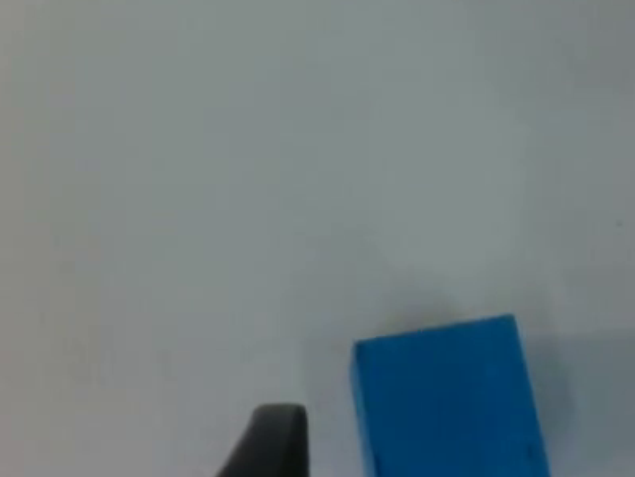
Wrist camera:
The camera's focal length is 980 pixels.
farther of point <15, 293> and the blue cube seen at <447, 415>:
Point <15, 293>.
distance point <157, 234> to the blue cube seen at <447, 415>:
0.13 m.
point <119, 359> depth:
0.34 m.
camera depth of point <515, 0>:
0.38 m.
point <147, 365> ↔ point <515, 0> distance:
0.20 m.
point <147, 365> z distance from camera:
0.34 m.
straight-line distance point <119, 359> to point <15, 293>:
0.04 m.
